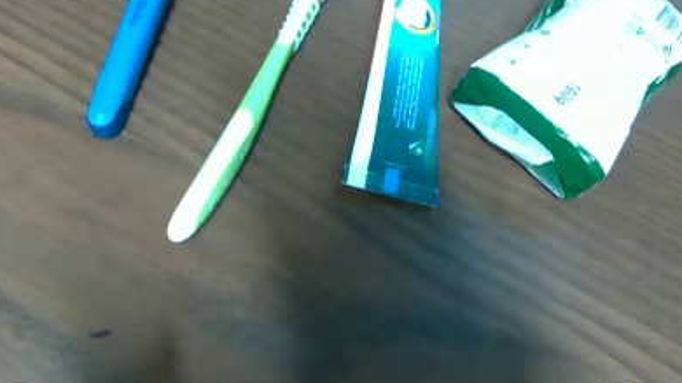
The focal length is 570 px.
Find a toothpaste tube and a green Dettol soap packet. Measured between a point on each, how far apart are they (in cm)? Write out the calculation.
Toothpaste tube: pixel (392, 163), depth ≈ 19.1 cm
Green Dettol soap packet: pixel (551, 95), depth ≈ 18.3 cm
Difference across the image ≈ 5.5 cm
Depth difference = 19.1 - 18.3 = 0.8 cm
Straight-line distance = √(difference across the image² + depth difference²) = √(5.5² + 0.8²) = 5.6 cm
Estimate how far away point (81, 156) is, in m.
0.186
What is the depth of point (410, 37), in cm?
20.2
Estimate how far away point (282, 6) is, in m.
0.221
